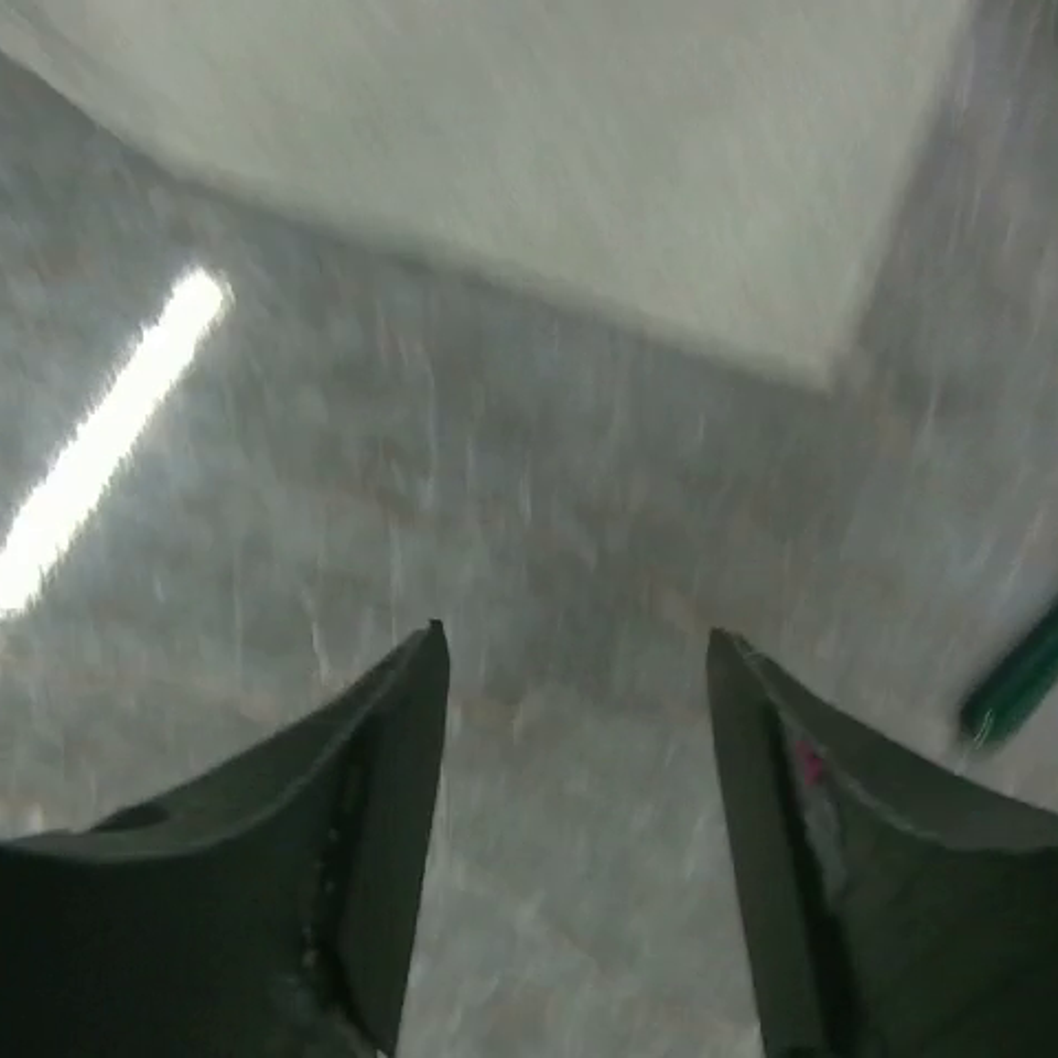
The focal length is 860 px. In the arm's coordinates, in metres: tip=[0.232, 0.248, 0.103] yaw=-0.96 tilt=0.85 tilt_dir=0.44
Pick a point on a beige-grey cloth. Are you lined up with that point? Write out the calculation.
Beige-grey cloth: at (688, 166)
Going straight down, the gripper lands at: (520, 598)
Error right in the picture ≈ 0.045 m
Error up in the picture ≈ 0.115 m
Picture right, in the arm's axes = (cos(yaw), sin(yaw)) = (cos(-0.96), sin(-0.96)) = (0.574, -0.819)
Picture up, in the arm's axes = (-sin(yaw), cos(yaw)) = (0.819, 0.574)
Move = error right · picture right + error up · picture up = 0.045 · (0.574, -0.819) + 0.115 · (0.819, 0.574) = (0.120, 0.029) m
Target = tip + move = (0.232, 0.248) + (0.120, 0.029) = (0.352, 0.277) m
Distance to move = √(0.120² + 0.029²) = 0.123 m
Lined up (within 0.02 m)? 0.123 ≥ 0.02, so no
